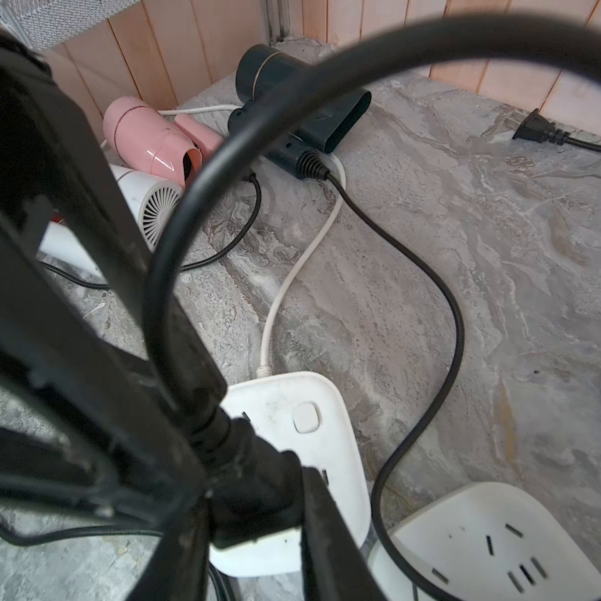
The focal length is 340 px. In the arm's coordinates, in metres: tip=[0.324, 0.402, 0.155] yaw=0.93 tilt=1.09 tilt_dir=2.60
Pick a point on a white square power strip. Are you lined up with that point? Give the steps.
White square power strip: at (293, 405)
Going straight down, the gripper lands at: (302, 523)
Error right in the picture ≈ 0.001 m
Error up in the picture ≈ 0.057 m
Picture right, in the arm's axes = (cos(yaw), sin(yaw)) = (cos(0.93), sin(0.93)) = (0.598, 0.802)
Picture up, in the arm's axes = (-sin(yaw), cos(yaw)) = (-0.802, 0.598)
Move = error right × picture right + error up × picture up = 0.001 × (0.598, 0.802) + 0.057 × (-0.802, 0.598) = (-0.045, 0.035) m
Target = tip + move = (0.324, 0.402) + (-0.045, 0.035) = (0.279, 0.437) m
Length of the move = √((-0.045)² + 0.035²) = 0.057 m
Lined up (within 0.02 m)? 0.057 ≥ 0.02, so no
